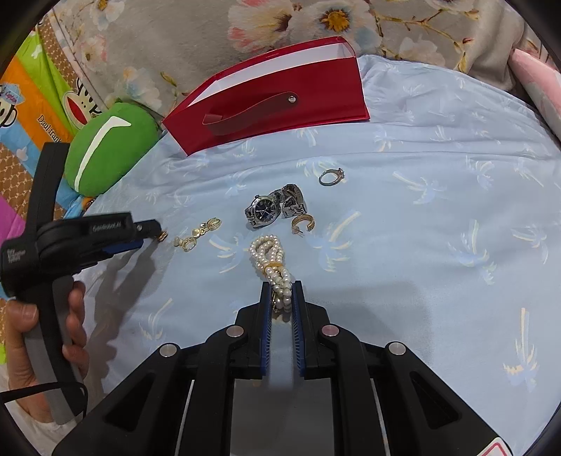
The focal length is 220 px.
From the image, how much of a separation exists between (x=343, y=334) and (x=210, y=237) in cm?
15.0

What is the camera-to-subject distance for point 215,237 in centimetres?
18.9

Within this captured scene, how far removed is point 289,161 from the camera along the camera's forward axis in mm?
219

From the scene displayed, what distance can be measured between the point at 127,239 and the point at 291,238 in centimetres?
12.8

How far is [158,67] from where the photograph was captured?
400mm

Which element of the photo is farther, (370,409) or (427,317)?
(427,317)

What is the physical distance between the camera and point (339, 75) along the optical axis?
0.207 metres

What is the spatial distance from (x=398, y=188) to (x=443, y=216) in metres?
0.048

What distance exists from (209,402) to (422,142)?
0.278m

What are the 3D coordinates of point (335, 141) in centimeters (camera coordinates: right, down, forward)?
(6.3, -11.0, 23.4)

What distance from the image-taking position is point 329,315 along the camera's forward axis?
117 mm

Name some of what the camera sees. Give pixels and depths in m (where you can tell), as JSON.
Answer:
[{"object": "silver watch", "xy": [268, 208], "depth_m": 0.177}, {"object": "pearl strand", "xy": [267, 250]}]

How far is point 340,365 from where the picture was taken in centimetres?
6.0

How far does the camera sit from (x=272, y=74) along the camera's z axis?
0.721ft

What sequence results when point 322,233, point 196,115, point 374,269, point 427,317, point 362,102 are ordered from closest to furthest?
point 427,317 < point 374,269 < point 322,233 < point 362,102 < point 196,115

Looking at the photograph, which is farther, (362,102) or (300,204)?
(362,102)

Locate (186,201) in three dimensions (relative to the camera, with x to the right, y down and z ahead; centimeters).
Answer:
(-11.9, -4.3, 25.0)

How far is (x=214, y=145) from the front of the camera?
0.333 m
